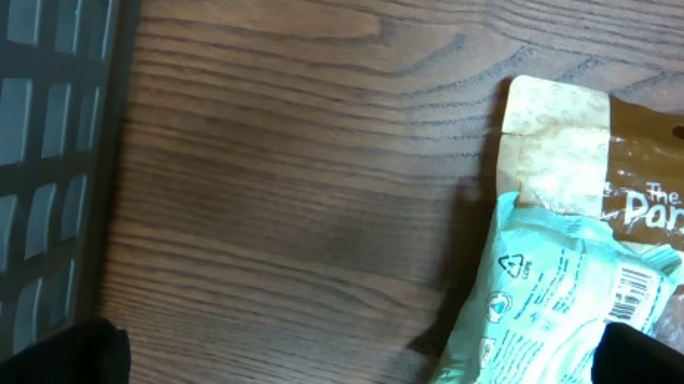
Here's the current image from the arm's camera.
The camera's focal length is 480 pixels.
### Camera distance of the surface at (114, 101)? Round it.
23 centimeters

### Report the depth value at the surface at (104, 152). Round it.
22 centimeters

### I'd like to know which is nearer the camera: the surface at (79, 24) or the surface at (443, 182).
the surface at (79, 24)

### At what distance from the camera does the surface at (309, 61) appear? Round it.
23 centimeters

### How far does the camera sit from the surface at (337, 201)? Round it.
24 centimeters

